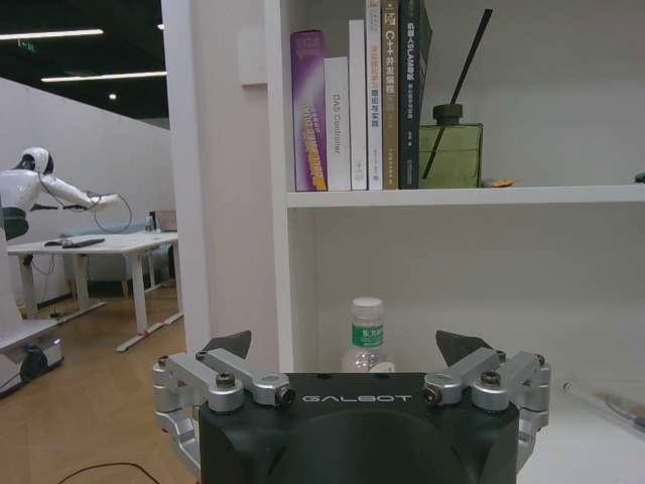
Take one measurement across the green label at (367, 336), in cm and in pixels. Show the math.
Actual span ~ 3.7 cm
Opposite edges: (353, 336), (382, 336)
Apparent span = 382 - 353 = 29 px
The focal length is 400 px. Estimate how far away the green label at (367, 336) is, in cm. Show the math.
Depth = focal length * actual span / apparent span = 400 * 3.7 / 29 = 51.0 cm
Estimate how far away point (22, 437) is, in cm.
183.2
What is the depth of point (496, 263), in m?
0.689
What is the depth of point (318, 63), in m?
0.501
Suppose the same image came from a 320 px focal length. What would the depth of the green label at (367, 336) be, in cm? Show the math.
Depth = focal length * actual span / apparent span = 320 * 3.7 / 29 = 40.8 cm
